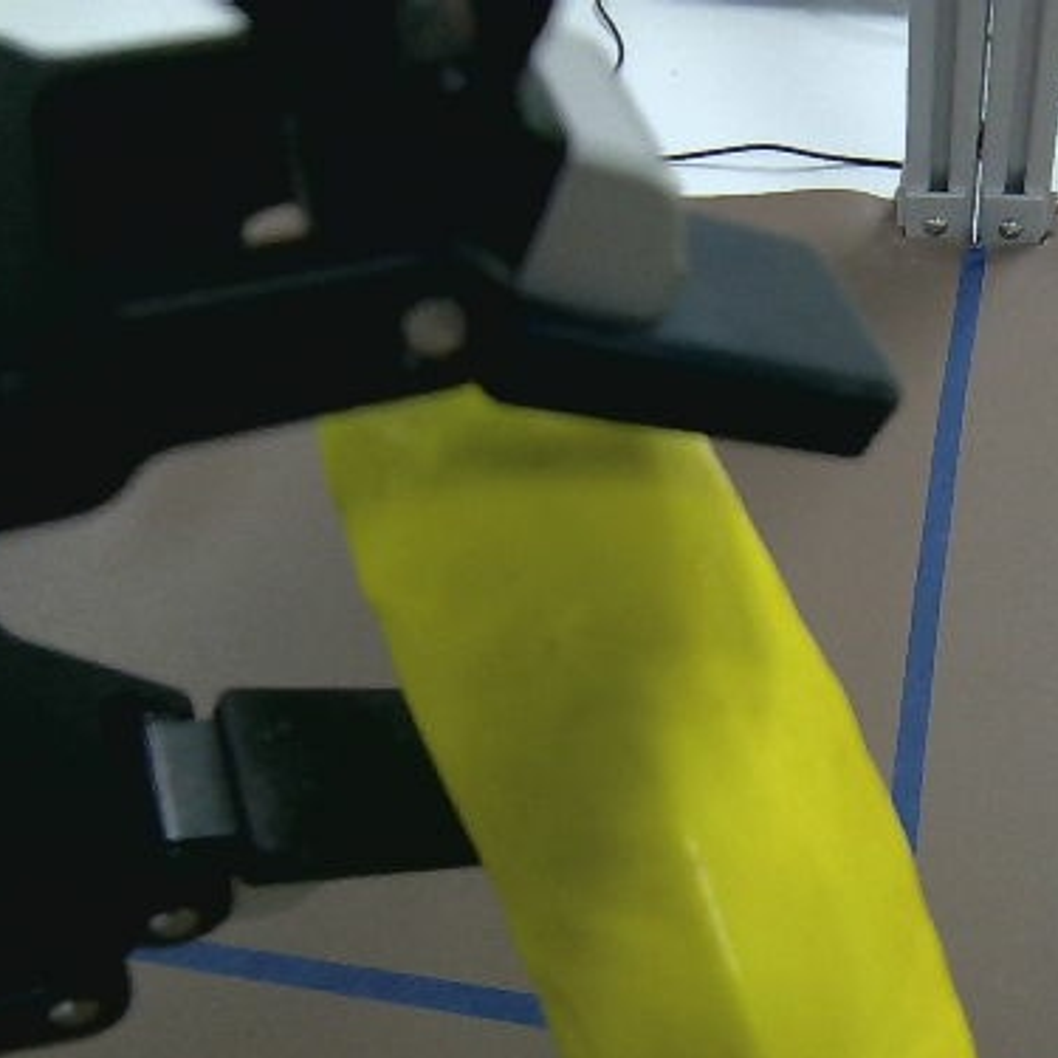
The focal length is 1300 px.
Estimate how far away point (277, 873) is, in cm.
14.2
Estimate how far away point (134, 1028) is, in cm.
42.1
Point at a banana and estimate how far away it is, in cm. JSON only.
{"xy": [630, 703], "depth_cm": 11.7}
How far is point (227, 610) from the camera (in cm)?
51.4
